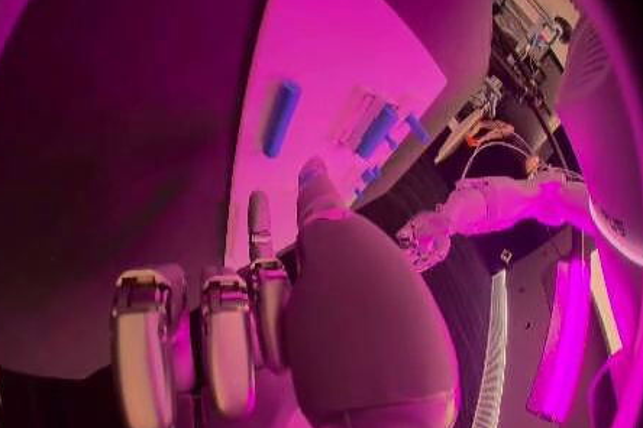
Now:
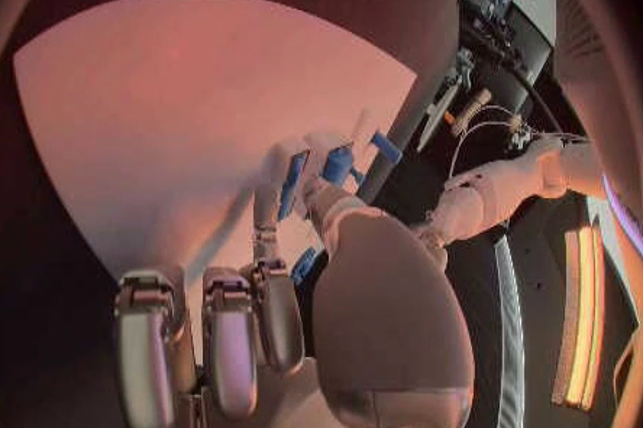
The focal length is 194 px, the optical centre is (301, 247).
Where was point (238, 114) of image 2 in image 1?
[349, 51]
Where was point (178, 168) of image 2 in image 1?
[314, 61]
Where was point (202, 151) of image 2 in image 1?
[327, 60]
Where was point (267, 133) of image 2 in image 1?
[355, 72]
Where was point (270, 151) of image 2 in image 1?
[352, 85]
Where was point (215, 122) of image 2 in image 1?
[339, 47]
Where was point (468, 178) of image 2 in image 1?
[477, 182]
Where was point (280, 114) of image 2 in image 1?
[365, 65]
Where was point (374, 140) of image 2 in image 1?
[408, 120]
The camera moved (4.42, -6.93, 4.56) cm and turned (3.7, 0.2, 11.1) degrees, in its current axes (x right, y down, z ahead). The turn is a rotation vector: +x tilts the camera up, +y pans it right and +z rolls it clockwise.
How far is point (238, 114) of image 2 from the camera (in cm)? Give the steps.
Same point in image 1: (349, 51)
Lens distortion: too large to triangulate
Depth by eye ≈ 8.3 cm
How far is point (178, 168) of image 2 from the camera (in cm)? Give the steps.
Same point in image 1: (314, 61)
Lens distortion: too large to triangulate
Depth by eye ≈ 7.5 cm
